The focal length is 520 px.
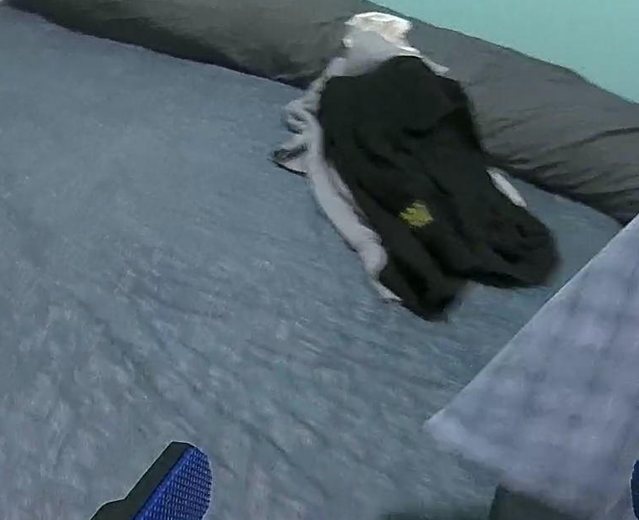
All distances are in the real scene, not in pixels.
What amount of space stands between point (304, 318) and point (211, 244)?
120 millimetres

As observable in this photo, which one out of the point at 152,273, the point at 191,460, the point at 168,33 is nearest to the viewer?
the point at 191,460

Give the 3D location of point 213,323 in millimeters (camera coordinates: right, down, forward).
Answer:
(-88, 50, 415)

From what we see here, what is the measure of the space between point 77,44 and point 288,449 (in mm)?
781

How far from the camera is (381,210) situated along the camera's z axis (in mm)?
592

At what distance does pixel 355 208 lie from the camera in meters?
0.61

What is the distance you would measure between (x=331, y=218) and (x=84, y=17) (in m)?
0.65

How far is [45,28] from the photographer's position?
2.613 feet

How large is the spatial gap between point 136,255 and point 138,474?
214 millimetres

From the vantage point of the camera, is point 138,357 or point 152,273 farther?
point 152,273

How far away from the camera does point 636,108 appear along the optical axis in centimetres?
97.7

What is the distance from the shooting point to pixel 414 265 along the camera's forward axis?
521 millimetres

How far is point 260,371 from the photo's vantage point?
0.39 metres

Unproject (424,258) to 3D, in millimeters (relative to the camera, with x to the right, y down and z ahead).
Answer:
(111, -2, 542)

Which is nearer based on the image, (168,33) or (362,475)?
(362,475)

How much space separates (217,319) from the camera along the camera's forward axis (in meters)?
0.42

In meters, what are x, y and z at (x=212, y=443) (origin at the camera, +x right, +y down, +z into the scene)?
(-0.075, 0.120, 0.326)

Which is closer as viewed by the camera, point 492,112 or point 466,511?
point 466,511

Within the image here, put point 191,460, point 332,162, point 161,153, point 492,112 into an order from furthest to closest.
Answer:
point 492,112 > point 332,162 > point 161,153 > point 191,460

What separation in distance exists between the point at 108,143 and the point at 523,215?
58.7cm

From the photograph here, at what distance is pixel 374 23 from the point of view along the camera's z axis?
82.9 cm

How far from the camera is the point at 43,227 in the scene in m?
0.43

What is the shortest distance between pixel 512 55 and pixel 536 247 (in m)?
0.55
